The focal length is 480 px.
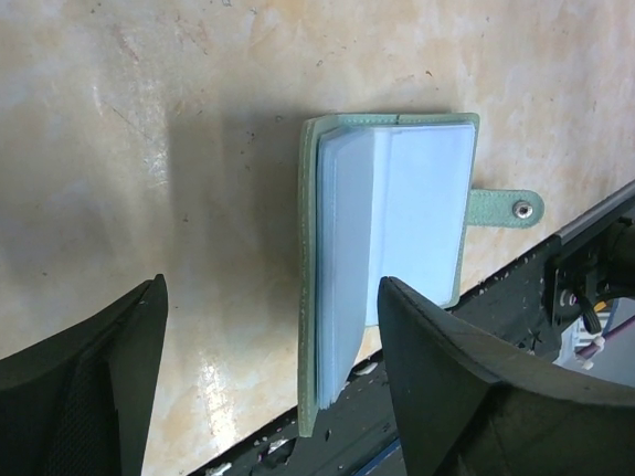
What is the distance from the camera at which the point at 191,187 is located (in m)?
0.16

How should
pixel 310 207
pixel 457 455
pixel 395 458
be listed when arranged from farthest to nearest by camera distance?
1. pixel 395 458
2. pixel 310 207
3. pixel 457 455

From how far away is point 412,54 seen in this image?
8.75 inches

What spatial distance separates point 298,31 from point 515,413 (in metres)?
0.15

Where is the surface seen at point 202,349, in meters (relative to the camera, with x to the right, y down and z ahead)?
(-0.045, 0.044, 0.185)

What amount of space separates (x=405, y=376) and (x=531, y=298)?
0.929ft

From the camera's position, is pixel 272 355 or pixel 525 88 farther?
pixel 525 88

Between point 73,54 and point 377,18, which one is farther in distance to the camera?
point 377,18

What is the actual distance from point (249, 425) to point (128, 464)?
0.11 metres

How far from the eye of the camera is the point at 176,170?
15.9 cm

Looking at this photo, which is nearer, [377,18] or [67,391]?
[67,391]

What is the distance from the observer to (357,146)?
176mm

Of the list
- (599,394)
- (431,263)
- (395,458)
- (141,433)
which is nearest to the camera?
(599,394)

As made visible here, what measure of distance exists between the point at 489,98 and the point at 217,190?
0.18 m

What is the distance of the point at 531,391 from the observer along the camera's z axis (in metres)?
0.07

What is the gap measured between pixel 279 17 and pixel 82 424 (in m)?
0.15

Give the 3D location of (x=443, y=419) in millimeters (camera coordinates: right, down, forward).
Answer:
(24, 35, 95)

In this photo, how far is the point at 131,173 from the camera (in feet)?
0.49

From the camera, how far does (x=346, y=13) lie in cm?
19.1

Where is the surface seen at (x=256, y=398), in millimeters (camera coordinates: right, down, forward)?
(-27, 71, 211)

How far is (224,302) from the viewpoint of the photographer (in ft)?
0.61

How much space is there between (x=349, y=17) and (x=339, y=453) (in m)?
0.21

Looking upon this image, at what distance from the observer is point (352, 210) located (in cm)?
18.1
